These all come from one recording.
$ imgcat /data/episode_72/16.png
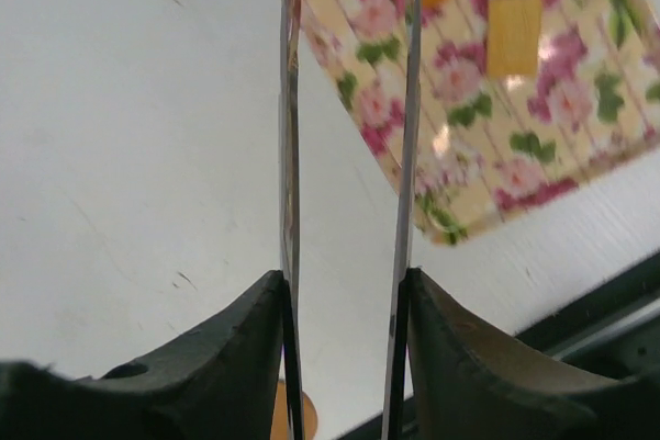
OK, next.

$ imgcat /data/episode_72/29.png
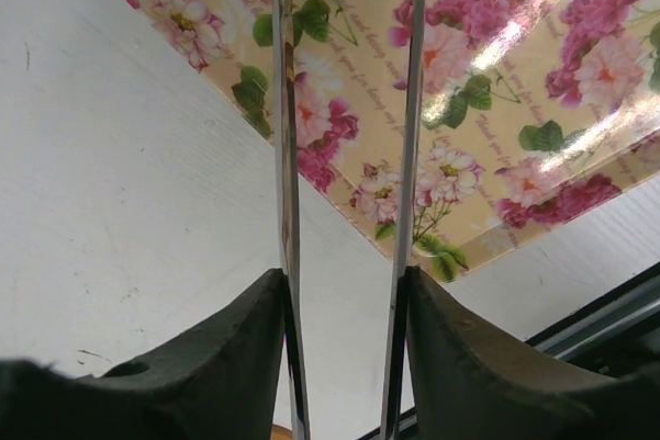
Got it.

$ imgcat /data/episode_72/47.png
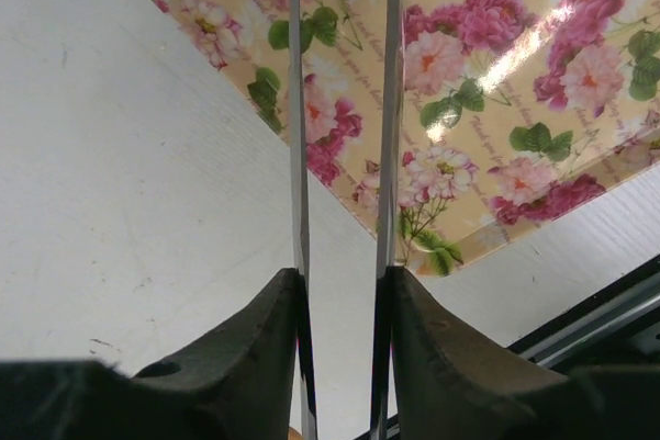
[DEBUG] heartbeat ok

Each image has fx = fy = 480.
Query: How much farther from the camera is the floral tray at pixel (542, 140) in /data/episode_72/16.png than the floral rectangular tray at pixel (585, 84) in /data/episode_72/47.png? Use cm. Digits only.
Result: 11.5
